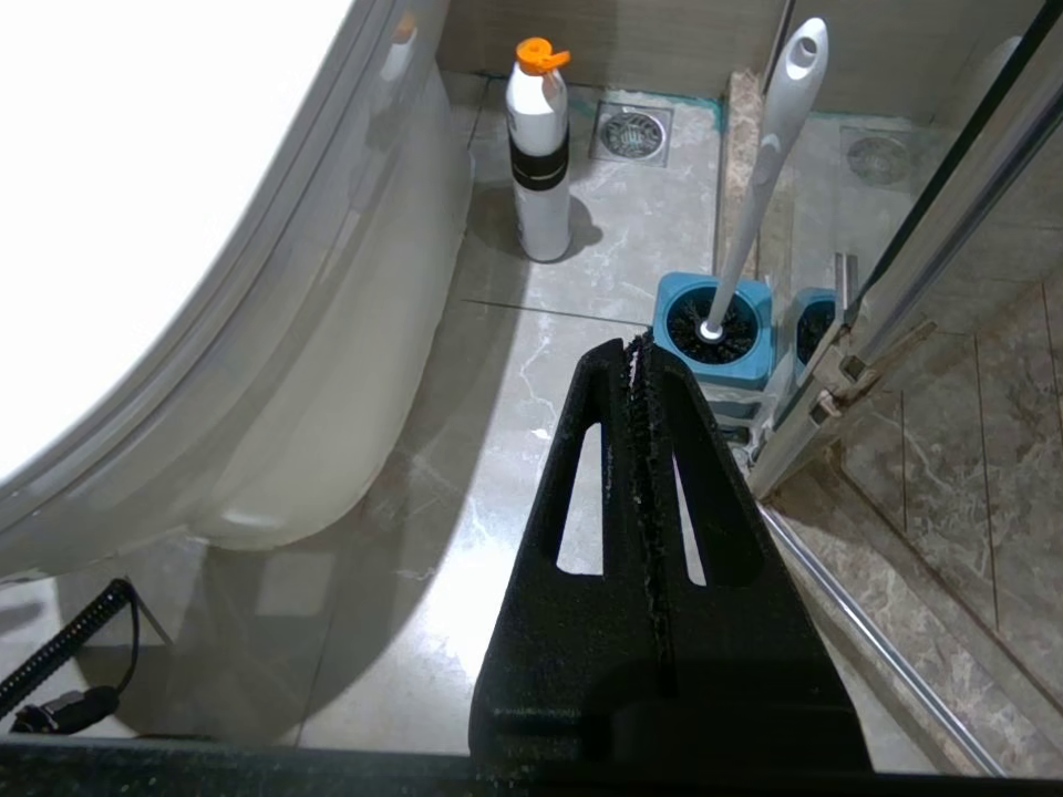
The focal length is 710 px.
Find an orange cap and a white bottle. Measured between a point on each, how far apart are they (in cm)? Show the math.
Orange cap: at (538, 59), depth ≈ 59.3 cm
White bottle: at (538, 128), depth ≈ 64.3 cm
Offset in the image plane ≈ 4.0 cm
Depth offset = 64.3 − 59.3 = 5.0 cm
Straight-line distance = √(offset in the image plane² + depth offset²) = √(4.0² + 5.0²) = 6.4 cm
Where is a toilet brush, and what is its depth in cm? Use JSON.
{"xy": [711, 311], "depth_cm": 59.0}
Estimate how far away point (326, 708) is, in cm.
64.7
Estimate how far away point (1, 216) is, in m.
0.337
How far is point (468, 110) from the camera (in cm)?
92.1
